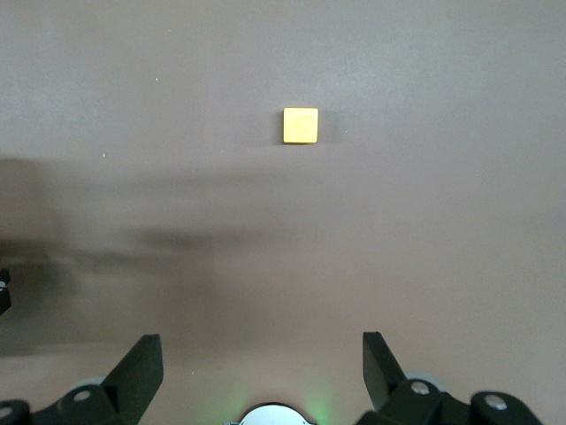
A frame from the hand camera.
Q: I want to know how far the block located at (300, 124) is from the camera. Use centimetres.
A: about 51.3cm
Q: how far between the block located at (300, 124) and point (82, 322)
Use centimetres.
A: about 55.5cm
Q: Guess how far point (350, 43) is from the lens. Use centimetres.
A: about 52.4cm
